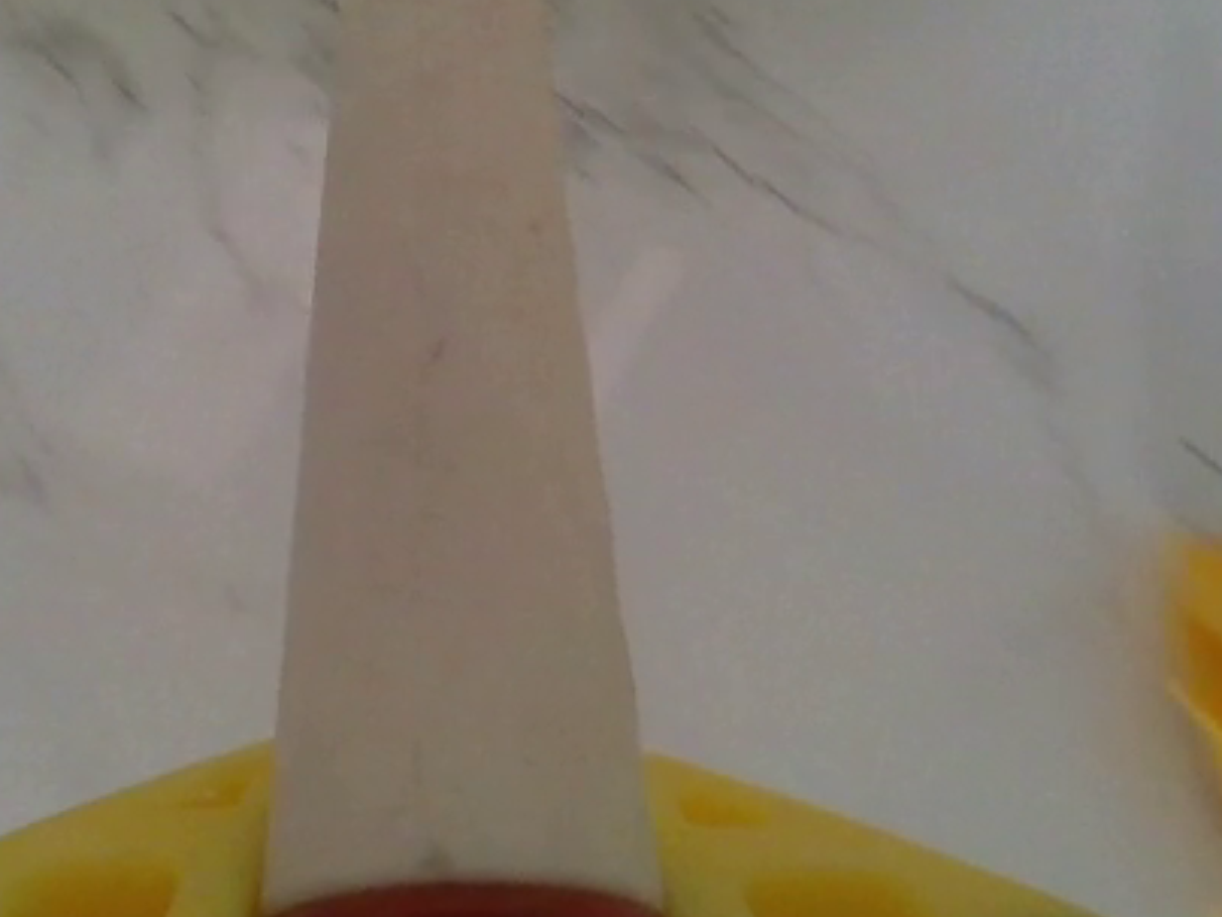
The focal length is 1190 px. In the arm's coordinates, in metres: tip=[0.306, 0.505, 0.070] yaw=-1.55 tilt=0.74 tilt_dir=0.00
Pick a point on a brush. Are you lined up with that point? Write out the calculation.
Brush: pixel (452, 313)
Spot straight below the gripper: (469, 808)
Offset right in the image: about -0.002 m
Offset up in the image: about 0.036 m
Image right, in the arm's axes = (cos(yaw), sin(yaw)) = (cos(-1.55), sin(-1.55)) = (0.021, -1.000)
Image up, in the arm's axes = (-sin(yaw), cos(yaw)) = (1.000, 0.021)
Move = offset right * image right + offset up * image up = -0.002 * (0.021, -1.000) + 0.036 * (1.000, 0.021) = (0.036, 0.003) m
Target = tip + move = (0.306, 0.505) + (0.036, 0.003) = (0.342, 0.508) m
Length of the move = sqrt(0.036^2 + 0.003^2) = 0.036 m
Lined up (within 0.02 m)? 0.036 >= 0.02, so no
